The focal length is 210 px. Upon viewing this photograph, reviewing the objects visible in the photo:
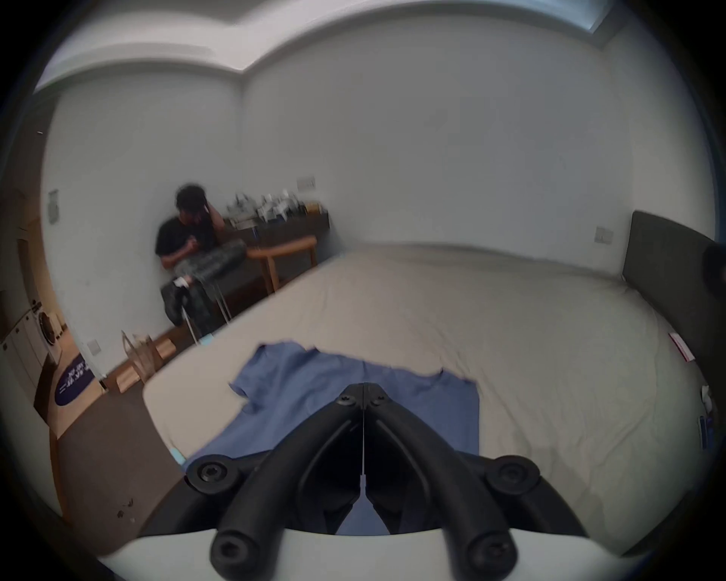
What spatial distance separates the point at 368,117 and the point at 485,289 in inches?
49.51

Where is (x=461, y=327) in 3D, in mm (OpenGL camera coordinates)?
(269, -98, -542)

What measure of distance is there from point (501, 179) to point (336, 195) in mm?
1103

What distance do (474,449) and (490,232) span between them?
1256 millimetres

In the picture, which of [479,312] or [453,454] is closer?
[453,454]

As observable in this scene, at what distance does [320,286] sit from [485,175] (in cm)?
113.2

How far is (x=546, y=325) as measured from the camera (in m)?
0.492

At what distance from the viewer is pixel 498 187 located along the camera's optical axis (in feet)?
3.337

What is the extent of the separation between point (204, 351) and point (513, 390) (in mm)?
782

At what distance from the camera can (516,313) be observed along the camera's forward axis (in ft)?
1.865

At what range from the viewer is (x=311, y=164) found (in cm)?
138.1

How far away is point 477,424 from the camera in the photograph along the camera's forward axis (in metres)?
0.287

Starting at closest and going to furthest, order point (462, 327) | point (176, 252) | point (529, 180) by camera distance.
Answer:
point (462, 327), point (529, 180), point (176, 252)

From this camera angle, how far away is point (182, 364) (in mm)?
438

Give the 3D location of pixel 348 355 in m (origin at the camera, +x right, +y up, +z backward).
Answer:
(-0.036, -0.149, -0.483)

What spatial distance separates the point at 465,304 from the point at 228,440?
0.715 meters

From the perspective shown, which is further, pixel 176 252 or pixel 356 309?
pixel 176 252

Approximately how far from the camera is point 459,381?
0.379 meters

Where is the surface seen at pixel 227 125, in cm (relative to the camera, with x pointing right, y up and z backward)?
(-128.6, 157.2, -135.8)

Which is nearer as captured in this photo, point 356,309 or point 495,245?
point 356,309

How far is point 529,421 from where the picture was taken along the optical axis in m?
0.262

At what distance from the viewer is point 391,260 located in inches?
42.24

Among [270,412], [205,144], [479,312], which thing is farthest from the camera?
[205,144]
